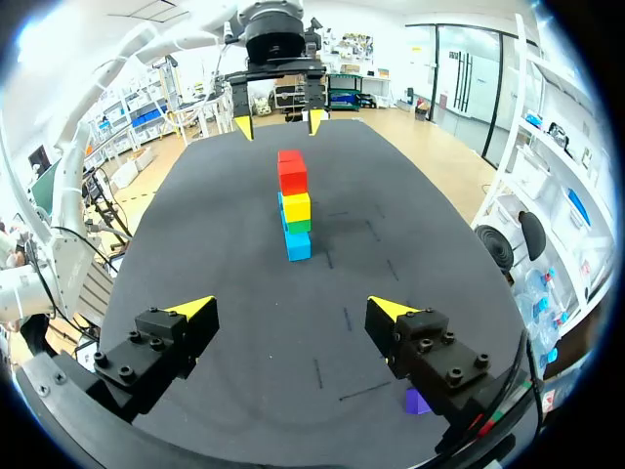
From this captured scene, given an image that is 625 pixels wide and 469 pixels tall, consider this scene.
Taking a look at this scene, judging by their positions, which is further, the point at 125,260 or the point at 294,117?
the point at 294,117

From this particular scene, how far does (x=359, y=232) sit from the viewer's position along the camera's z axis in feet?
1.028

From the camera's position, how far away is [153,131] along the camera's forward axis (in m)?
3.179

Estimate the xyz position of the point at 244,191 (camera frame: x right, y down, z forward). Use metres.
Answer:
(-0.112, -0.073, 0.405)

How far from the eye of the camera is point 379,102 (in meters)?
3.664

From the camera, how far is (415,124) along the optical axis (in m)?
3.024

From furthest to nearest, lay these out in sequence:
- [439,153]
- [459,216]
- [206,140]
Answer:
[439,153]
[206,140]
[459,216]

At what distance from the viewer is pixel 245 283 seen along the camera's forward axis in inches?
10.27

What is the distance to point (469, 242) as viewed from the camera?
27.6 cm

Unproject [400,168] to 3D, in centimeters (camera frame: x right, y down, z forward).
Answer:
(24.5, -14.4, 44.5)

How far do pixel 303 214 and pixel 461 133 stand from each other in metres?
4.188

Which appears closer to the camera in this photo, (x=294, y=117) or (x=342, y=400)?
(x=342, y=400)

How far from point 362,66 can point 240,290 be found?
4.896 m

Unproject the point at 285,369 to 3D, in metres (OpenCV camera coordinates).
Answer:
(-0.015, 0.151, 0.182)

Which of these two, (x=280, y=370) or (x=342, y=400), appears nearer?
(x=342, y=400)

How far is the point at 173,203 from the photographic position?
1.313ft

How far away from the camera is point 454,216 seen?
323 mm

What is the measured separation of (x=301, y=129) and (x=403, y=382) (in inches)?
27.75

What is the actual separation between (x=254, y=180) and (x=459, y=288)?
1.428ft

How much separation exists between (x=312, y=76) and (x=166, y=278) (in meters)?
0.361

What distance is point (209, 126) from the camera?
291.4cm

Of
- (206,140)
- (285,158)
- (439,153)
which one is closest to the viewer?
(285,158)

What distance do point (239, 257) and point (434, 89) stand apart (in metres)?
4.810
